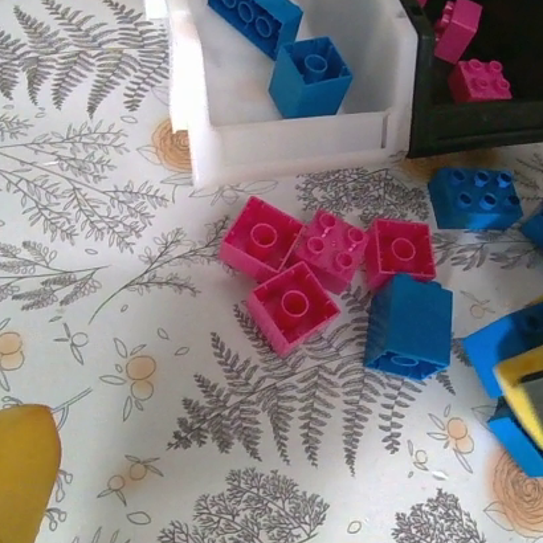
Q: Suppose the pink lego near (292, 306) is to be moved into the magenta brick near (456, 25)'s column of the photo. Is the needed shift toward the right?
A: yes
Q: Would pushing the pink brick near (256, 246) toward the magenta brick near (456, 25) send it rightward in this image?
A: yes
